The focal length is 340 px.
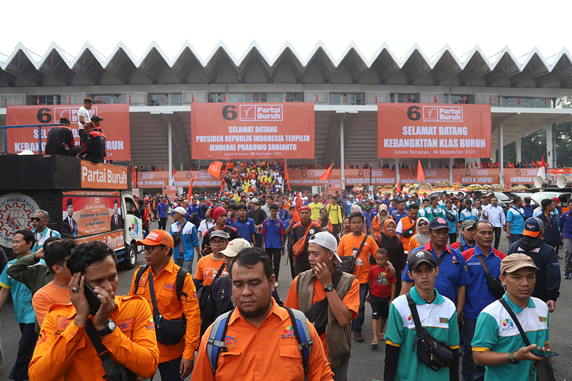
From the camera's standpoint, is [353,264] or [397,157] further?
[397,157]

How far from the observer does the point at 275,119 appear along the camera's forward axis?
83.5 ft

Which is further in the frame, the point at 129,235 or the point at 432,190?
the point at 432,190

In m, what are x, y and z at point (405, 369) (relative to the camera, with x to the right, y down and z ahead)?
(0.80, 1.20, 2.25)

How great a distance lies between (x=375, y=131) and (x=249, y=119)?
1331 centimetres

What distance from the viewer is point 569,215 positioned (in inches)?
293

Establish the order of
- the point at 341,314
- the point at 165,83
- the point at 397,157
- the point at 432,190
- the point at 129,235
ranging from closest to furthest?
the point at 341,314
the point at 129,235
the point at 432,190
the point at 397,157
the point at 165,83

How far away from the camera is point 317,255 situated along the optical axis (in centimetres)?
245

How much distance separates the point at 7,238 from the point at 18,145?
23521 mm

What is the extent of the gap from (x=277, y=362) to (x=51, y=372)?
109 cm

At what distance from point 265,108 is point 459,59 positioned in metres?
19.5

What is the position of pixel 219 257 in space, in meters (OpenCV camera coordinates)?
(-0.70, 0.70, 3.51)

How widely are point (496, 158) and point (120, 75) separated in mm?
49305

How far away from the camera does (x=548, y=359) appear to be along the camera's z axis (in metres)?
1.95

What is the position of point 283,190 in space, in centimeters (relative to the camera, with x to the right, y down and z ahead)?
(-15, 2, 2503)

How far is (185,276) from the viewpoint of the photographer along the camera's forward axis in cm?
276

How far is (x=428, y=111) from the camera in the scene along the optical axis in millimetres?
26328

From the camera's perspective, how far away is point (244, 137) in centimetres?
2534

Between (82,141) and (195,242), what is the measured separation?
347 centimetres

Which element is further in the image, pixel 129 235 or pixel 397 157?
pixel 397 157

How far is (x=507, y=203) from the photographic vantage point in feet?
45.7

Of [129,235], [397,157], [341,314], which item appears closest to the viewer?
[341,314]

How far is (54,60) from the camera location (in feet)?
98.0
